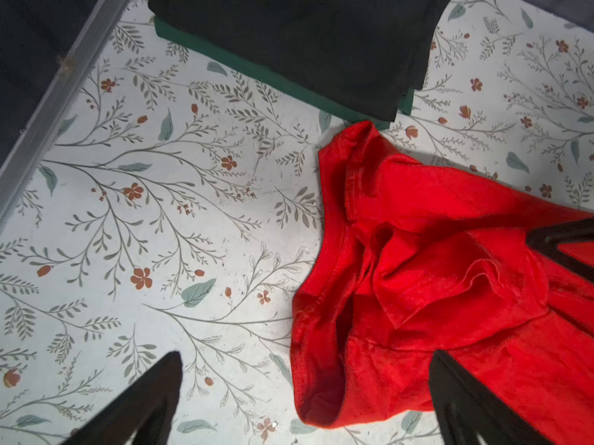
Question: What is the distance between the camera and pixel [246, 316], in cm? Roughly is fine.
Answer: 23 centimeters from the camera.

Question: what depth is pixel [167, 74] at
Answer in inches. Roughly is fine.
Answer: 10 inches, roughly.

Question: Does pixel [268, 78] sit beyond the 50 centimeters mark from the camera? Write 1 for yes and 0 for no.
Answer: 0

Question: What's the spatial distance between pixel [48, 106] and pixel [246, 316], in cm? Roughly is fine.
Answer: 32 centimeters

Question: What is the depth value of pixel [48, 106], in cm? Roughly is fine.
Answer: Maybe 29 centimeters.

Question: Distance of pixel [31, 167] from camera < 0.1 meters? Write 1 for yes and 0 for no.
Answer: 0

